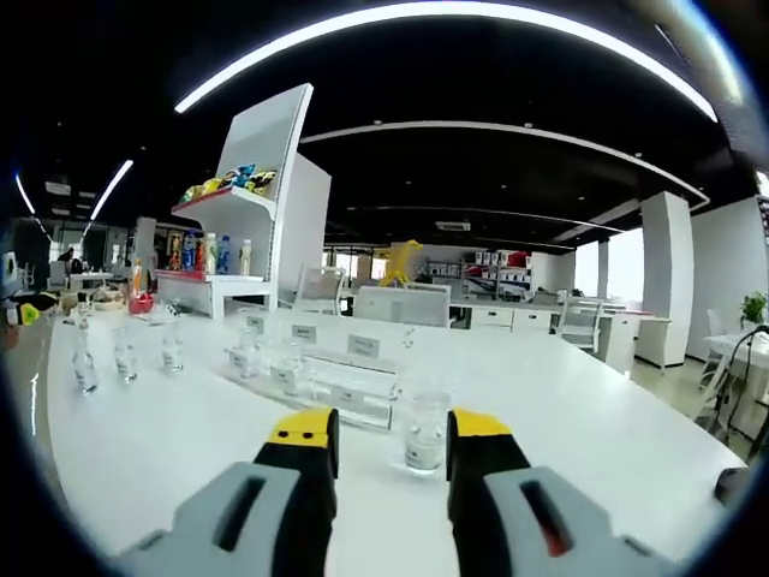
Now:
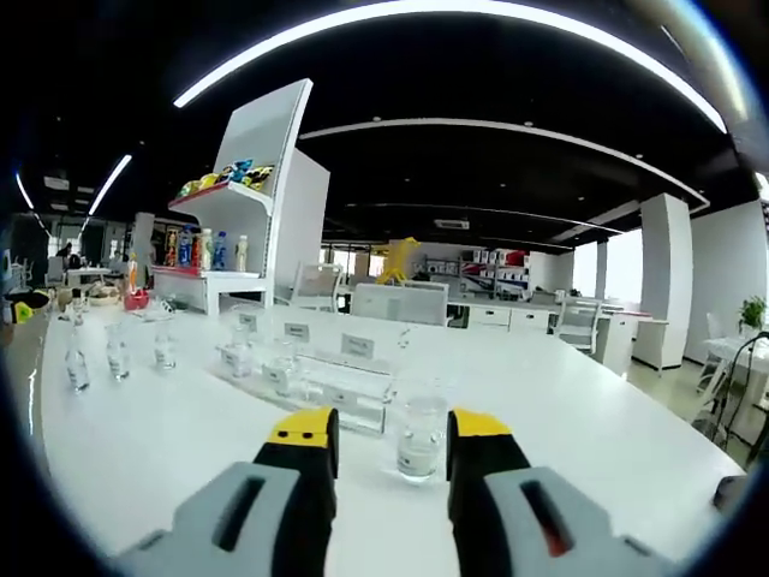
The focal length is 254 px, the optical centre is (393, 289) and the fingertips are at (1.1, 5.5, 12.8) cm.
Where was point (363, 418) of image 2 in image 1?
[370, 416]
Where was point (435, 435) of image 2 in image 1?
[440, 429]
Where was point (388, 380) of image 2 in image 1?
[394, 379]
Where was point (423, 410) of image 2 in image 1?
[429, 404]
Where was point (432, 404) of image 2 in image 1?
[437, 398]
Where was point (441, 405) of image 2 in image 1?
[446, 400]
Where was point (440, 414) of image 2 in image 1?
[444, 408]
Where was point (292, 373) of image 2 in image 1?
[300, 373]
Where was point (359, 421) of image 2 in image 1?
[366, 419]
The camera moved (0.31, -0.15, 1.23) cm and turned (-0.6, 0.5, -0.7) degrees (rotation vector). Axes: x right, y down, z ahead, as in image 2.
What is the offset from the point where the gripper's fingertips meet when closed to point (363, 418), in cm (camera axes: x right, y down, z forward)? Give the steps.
Match in image 1: (370, 416)
Lens distortion: small
Without the rotation = (370, 416) rotated by (0.6, -0.5, 0.7) degrees = (366, 412)
Disparity in y = 412 − 418 = -6 px, too small to triangulate
Depth ≈ 30.2 cm
Right of the camera ≈ -3.9 cm
Down from the camera ≈ 17.0 cm
From the fingertips = (right, down, depth) − fingertips = (-3.9, 17.0, 30.2) − (1.1, 5.5, 12.8) = (-5.0, 11.5, 17.4) cm
Between the fingers? no
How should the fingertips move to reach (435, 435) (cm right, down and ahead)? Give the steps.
Match in image 1: (440, 429)
Lens distortion: too large to triangulate
Depth ≈ 20.1 cm
Right of the camera ≈ 3.8 cm
Down from the camera ≈ 13.2 cm
From the fingertips = (right, down, depth) − fingertips = (3.8, 13.2, 20.1) − (1.1, 5.5, 12.8) = (2.7, 7.7, 7.3) cm
Between the fingers? no
